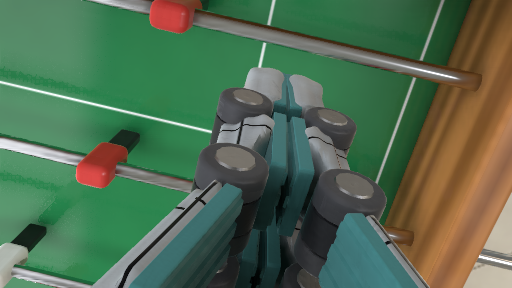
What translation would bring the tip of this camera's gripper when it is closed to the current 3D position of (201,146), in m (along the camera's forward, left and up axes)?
(0.342, 0.062, 0.002)

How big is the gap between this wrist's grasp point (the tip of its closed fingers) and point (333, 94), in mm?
317

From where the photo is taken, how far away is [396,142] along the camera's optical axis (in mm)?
465

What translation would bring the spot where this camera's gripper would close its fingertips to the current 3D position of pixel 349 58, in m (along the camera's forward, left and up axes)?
(0.202, -0.068, 0.070)

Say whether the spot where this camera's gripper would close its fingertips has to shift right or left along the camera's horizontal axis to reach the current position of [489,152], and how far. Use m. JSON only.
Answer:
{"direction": "right", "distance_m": 0.156}

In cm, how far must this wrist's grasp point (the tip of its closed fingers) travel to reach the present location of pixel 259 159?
5.3

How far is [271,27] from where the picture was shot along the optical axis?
1.154 ft

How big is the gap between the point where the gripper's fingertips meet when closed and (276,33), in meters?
0.220

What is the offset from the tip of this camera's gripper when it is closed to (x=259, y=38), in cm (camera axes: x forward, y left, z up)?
(20.4, 0.1, 8.6)

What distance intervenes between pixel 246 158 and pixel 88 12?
1.344 ft

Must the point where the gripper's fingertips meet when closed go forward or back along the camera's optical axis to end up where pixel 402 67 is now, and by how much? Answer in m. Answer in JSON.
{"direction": "forward", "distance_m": 0.200}

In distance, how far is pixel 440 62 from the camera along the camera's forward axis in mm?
429

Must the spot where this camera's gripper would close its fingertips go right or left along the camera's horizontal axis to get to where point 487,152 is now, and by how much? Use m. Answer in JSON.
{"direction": "right", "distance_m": 0.155}

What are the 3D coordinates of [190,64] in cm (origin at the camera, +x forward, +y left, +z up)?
(45.6, 6.5, 7.9)

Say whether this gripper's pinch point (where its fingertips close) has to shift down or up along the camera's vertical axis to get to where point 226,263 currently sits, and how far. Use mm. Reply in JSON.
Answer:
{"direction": "down", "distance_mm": 23}

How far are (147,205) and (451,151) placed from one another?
331mm

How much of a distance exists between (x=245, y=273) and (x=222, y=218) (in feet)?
0.126

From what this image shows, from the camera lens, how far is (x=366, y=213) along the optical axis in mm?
90

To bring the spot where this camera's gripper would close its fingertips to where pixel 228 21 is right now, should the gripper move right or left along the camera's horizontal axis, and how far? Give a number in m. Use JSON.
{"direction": "left", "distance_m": 0.025}

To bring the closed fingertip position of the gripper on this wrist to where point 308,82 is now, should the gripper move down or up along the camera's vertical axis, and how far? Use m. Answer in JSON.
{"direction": "up", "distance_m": 0.024}
